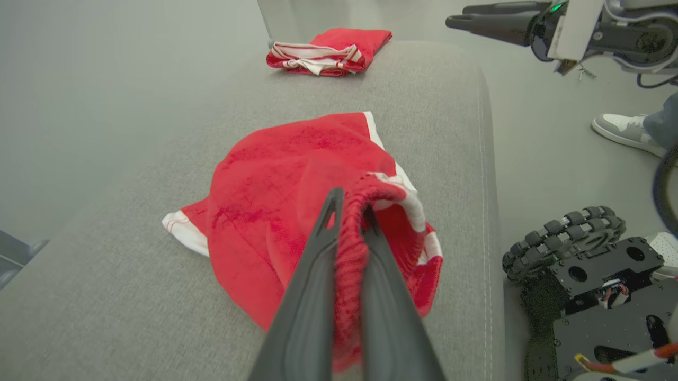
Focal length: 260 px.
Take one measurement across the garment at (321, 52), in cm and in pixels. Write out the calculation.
Real size ≈ 19.0 cm
Edge pixels: (269, 52), (376, 52)
Size in the image = 376 − 269 = 107 px
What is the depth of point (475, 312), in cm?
18.7
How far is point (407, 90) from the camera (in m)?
0.380
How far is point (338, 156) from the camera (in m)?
0.232
